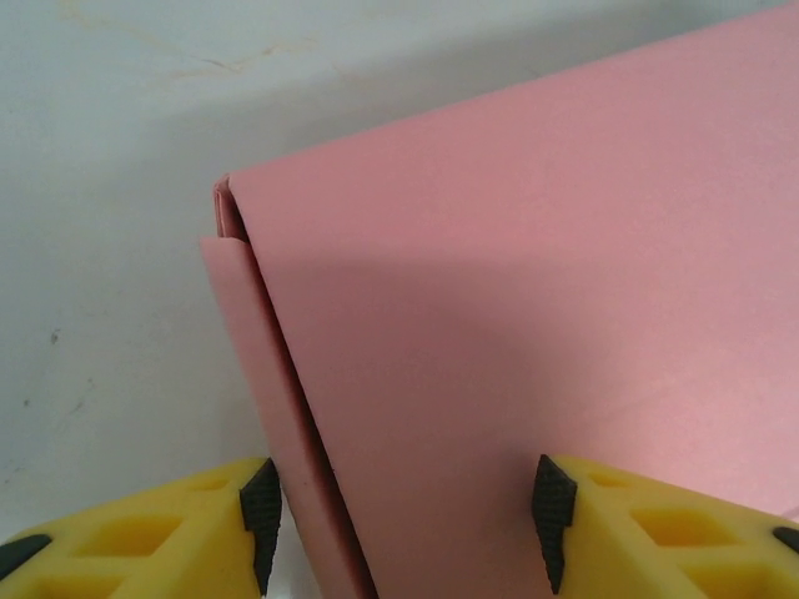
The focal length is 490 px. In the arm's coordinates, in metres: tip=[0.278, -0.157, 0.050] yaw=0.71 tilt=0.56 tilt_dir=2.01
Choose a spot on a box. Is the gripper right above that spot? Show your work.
Box: at (547, 265)
Going straight down, the gripper lands at: (408, 481)
Error right in the picture ≈ 0.029 m
Error up in the picture ≈ 0.042 m
Picture right, in the arm's axes = (cos(yaw), sin(yaw)) = (cos(0.71), sin(0.71)) = (0.758, 0.652)
Picture up, in the arm's axes = (-sin(yaw), cos(yaw)) = (-0.652, 0.758)
Move = error right * picture right + error up * picture up = 0.029 * (0.758, 0.652) + 0.042 * (-0.652, 0.758) = (-0.005, 0.051) m
New position = tip + move = (0.278, -0.157) + (-0.005, 0.051) = (0.273, -0.106) m
Distance to move = sqrt((-0.005)^2 + 0.051^2) = 0.051 m
Lined up (within 0.02 m)? 0.051 >= 0.02, so no
